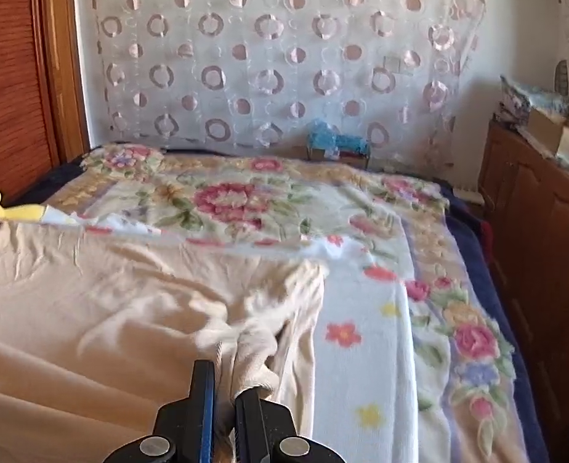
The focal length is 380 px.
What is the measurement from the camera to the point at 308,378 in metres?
0.283

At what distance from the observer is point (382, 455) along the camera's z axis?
0.239 metres

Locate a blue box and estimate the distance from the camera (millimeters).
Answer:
[338,147], 1930 millimeters

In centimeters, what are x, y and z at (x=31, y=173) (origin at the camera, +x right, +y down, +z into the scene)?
(-92.5, -24.5, 117.7)

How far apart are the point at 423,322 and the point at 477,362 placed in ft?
0.497

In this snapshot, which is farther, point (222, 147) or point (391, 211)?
point (222, 147)

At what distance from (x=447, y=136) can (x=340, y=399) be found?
1.988 metres

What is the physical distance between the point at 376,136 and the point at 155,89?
1.287m

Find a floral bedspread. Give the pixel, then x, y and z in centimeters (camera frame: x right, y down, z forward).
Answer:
(256,208), at (-8.4, -7.1, 114.9)

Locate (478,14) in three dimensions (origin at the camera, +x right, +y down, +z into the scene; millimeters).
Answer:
(1075, -1168, 1593)

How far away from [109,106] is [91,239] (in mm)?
2017

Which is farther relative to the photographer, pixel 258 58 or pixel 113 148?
pixel 258 58

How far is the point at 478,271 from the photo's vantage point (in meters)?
0.966

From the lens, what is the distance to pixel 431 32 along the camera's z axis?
168.6 cm

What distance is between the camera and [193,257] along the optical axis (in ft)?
1.408

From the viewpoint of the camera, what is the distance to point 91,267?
0.406 meters

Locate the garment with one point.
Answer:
[53, 338]

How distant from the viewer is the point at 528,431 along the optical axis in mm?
523

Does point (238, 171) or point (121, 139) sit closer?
point (238, 171)

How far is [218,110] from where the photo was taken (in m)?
2.081
